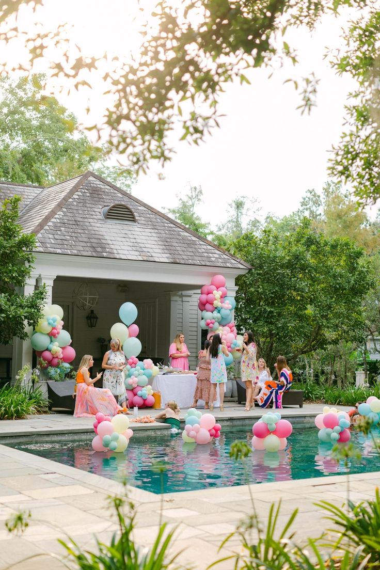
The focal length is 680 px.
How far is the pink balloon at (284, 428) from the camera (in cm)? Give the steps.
Edges: (273, 431), (292, 431)
Physical size: about 28.3 cm
Apparent size = 292 - 273 = 19 px
Depth = focal length * physical size / apparent size = 680 * 28.3 / 19 = 1012.8 cm
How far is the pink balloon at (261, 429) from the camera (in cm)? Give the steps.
Edges: (261, 421), (261, 439)
Physical size: about 26.4 cm
Apparent size = 439 - 421 = 18 px
Depth = focal length * physical size / apparent size = 680 * 26.4 / 18 = 997.3 cm
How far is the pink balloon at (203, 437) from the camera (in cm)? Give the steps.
Edges: (203, 427), (203, 444)
Physical size: about 27.0 cm
Apparent size = 444 - 427 = 17 px
Depth = focal length * physical size / apparent size = 680 * 27.0 / 17 = 1080.0 cm
